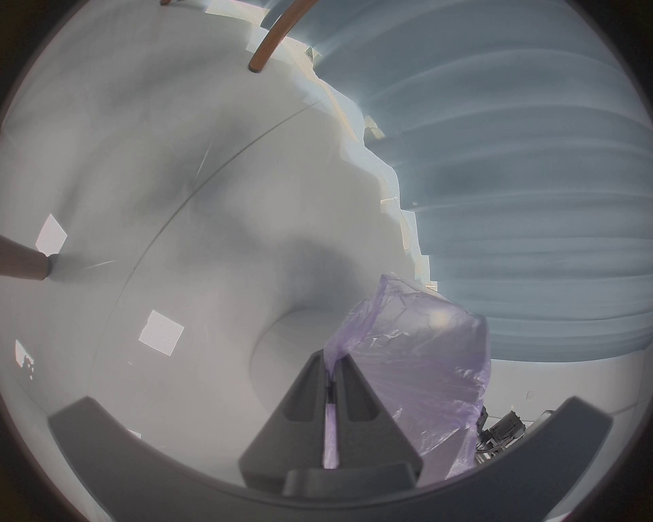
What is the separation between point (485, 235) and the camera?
421 millimetres

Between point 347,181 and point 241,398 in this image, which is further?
point 347,181

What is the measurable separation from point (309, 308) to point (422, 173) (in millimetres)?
440

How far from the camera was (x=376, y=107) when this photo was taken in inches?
13.05

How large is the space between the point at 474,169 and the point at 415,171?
15.7 cm

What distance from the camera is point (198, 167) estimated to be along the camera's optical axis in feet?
0.57

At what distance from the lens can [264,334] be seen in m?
0.23

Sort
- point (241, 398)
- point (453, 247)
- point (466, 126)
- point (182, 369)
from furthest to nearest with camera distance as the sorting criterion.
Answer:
point (453, 247) > point (466, 126) > point (241, 398) > point (182, 369)

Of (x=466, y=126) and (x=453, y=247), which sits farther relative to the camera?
(x=453, y=247)

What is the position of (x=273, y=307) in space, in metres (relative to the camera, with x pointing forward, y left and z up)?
(0.248, 0.077, -0.066)

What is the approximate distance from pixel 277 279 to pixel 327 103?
1.433 feet

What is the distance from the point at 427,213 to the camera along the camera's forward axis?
0.54m

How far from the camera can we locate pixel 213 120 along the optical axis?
17.8cm

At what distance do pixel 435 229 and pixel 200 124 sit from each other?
0.66 meters

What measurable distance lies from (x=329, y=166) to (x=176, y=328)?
0.38 m

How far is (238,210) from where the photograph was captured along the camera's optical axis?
0.700 ft

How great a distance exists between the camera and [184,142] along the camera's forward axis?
0.510 ft

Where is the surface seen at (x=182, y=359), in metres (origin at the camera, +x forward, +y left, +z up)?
(0.154, 0.169, -0.115)

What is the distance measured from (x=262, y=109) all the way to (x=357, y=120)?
27.0cm

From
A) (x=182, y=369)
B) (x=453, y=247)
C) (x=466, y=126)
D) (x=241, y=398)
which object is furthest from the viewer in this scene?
(x=453, y=247)

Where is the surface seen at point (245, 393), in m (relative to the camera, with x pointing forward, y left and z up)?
(0.204, 0.116, -0.191)

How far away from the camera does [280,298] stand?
0.843ft
